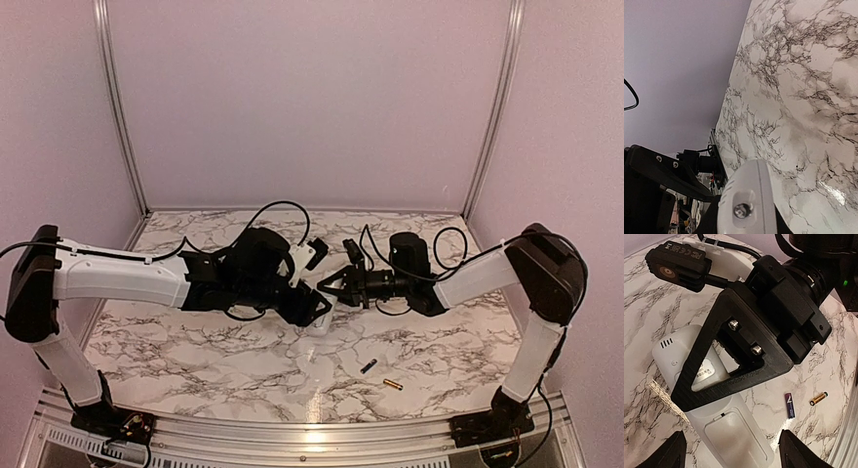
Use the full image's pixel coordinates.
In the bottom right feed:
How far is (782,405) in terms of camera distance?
0.853 ft

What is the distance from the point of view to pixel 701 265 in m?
0.107

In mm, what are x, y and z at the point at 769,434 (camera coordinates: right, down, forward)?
(47, 130, 232)

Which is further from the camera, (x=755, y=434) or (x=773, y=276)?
(x=755, y=434)

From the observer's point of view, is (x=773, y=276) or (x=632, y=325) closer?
(x=773, y=276)

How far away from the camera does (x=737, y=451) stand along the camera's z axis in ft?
0.355

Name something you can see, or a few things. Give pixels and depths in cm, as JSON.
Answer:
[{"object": "white remote control", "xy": [677, 351], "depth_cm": 10.6}]

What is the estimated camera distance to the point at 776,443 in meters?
0.226

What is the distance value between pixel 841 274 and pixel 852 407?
0.942 feet

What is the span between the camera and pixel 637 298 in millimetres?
296

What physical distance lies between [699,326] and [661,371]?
0.044 meters

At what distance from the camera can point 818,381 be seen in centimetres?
30.0

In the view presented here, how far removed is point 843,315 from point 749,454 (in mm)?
501

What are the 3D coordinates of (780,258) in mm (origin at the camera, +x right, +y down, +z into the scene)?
(145, -329, 512)

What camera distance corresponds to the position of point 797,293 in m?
0.087

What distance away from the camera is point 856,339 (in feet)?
1.326

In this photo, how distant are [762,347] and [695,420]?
0.225ft

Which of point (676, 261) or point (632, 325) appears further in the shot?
point (632, 325)
